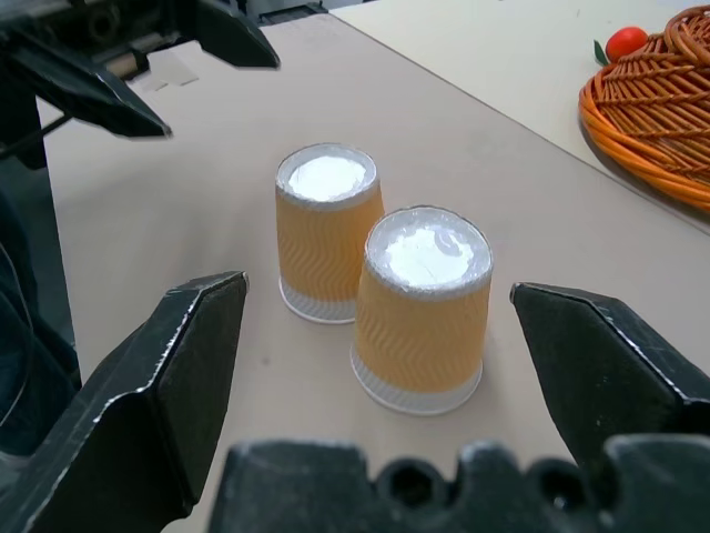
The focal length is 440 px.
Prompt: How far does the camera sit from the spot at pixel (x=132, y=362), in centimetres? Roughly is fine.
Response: 6 cm

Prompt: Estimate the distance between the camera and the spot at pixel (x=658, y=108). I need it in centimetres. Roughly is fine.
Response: 32 cm

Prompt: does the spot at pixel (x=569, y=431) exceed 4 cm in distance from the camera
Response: yes

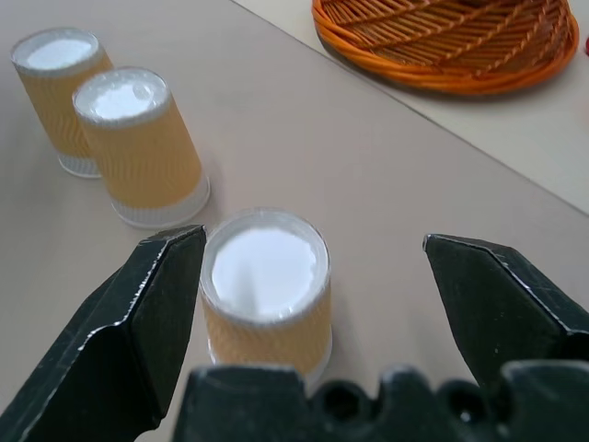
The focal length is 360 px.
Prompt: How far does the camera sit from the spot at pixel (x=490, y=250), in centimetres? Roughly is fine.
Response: 8 cm

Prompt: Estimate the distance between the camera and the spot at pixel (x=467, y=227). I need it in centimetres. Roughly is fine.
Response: 25 cm

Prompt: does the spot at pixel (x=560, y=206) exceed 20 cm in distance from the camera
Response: yes

